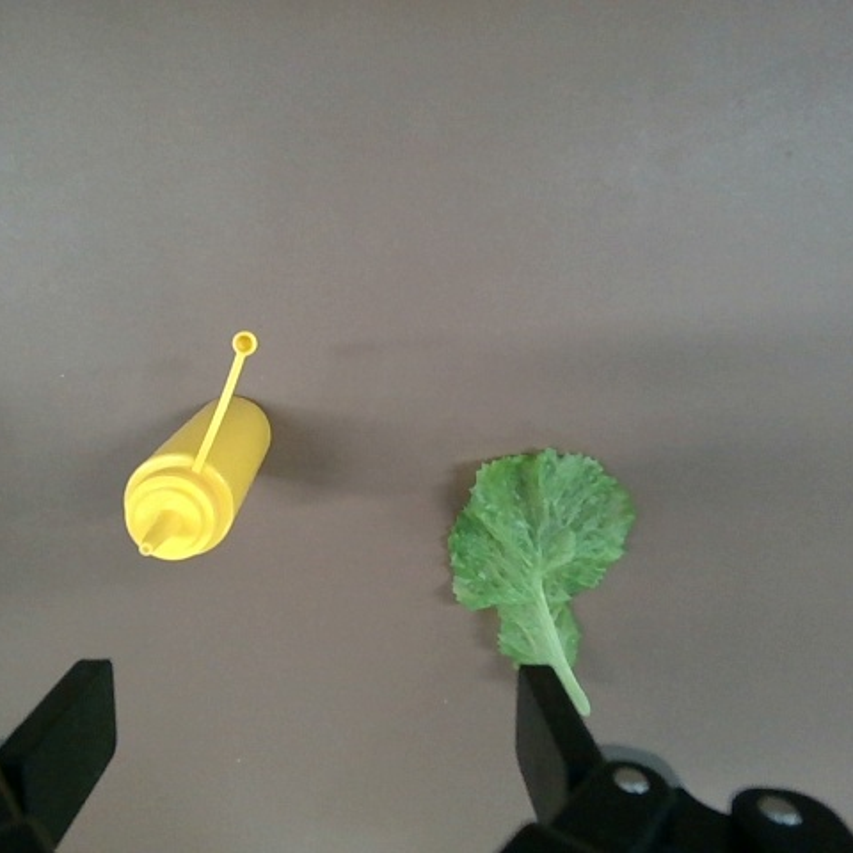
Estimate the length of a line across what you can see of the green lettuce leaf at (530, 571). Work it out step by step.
Physical size ~ 13.8 cm
Endpoints: (511, 658), (558, 454)
Apparent size = sqrt((558 - 511)**2 + (658 - 454)**2) = 209 px
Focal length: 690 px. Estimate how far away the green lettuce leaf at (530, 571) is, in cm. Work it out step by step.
Depth = focal length * physical size / apparent size = 690 * 13.8 / 209 = 45.6 cm
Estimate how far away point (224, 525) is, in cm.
30.2
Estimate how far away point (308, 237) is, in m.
0.405
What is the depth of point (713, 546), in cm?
45.6
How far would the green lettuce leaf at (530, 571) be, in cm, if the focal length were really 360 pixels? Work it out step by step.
Depth = focal length * physical size / apparent size = 360 * 13.8 / 209 = 23.8 cm
